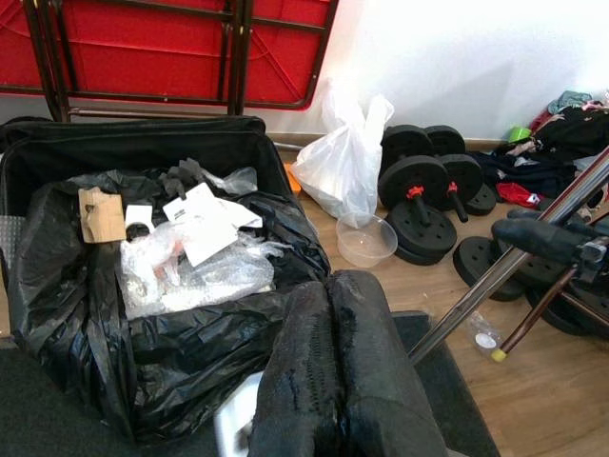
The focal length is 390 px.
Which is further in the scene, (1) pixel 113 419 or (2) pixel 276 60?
(2) pixel 276 60

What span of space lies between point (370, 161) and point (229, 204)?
45.5 centimetres

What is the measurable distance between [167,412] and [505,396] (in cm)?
72.9

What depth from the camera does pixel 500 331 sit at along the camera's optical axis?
99.7cm

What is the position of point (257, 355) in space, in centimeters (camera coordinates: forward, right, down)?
(65.3, -9.3, 21.7)

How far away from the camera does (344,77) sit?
1.176 m

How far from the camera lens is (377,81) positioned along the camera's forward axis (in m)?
1.222

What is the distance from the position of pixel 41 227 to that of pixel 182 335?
0.897ft

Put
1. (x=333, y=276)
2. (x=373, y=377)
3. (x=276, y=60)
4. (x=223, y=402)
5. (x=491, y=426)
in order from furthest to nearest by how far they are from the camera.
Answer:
(x=276, y=60), (x=491, y=426), (x=223, y=402), (x=333, y=276), (x=373, y=377)

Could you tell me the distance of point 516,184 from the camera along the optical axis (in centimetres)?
143.7

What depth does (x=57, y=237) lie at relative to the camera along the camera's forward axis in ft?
1.969

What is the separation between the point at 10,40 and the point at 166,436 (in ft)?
2.732

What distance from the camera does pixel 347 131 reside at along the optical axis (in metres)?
1.066

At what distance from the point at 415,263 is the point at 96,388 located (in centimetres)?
81.1

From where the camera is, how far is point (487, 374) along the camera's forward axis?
0.903 metres

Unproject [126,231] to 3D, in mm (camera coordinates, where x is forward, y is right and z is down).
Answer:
(716, -349, 8)

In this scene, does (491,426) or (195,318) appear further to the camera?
(491,426)

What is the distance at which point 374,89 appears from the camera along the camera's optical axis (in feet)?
4.070

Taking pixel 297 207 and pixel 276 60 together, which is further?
pixel 276 60

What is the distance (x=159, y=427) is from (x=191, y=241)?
0.311 metres

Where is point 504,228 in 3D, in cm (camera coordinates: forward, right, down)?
(37.7, 18.8, 0.0)

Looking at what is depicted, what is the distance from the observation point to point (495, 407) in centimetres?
85.6

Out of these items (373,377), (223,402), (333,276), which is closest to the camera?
(373,377)
